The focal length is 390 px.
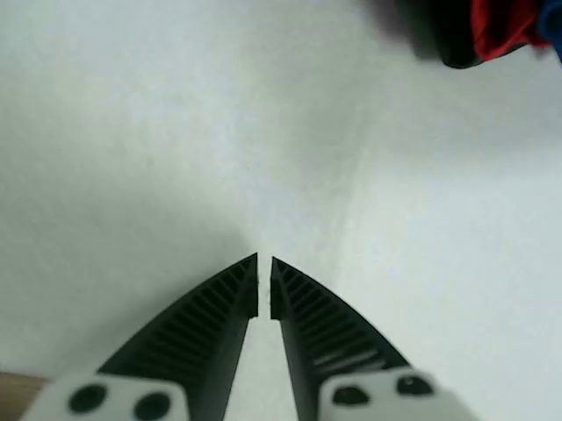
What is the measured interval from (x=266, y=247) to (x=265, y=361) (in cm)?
3.9

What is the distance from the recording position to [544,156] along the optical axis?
0.170m

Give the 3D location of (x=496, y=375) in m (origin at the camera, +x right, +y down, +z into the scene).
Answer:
(0.083, 0.066, 0.159)

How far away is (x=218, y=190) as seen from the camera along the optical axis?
0.127m

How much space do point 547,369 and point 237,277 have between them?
146 millimetres

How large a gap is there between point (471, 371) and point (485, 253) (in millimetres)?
46

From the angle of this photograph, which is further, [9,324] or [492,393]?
[492,393]

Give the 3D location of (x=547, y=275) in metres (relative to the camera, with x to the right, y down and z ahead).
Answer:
(0.110, 0.028, 0.170)

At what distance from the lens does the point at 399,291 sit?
146 mm

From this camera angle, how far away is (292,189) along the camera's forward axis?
0.134 m

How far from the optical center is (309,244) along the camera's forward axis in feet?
0.445

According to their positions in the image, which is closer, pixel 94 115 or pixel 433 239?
pixel 94 115

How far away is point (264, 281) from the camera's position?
0.442 feet

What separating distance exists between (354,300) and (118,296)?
0.258 feet

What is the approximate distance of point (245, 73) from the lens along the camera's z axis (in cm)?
13.1

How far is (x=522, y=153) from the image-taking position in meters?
0.165

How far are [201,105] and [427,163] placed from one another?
0.084 metres

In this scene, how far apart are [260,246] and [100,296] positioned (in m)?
0.051

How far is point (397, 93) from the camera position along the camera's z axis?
5.70 inches

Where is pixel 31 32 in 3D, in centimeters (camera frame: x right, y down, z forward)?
(-7.3, -5.0, 11.1)
